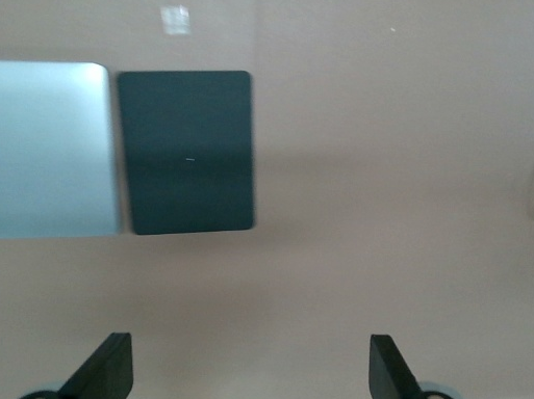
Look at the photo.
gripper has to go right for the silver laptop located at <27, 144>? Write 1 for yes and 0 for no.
0

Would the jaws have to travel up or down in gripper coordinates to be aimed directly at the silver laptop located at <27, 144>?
up

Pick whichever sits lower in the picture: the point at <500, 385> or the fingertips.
the point at <500, 385>

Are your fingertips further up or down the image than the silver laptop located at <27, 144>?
down

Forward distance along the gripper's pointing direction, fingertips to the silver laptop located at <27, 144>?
317 millimetres

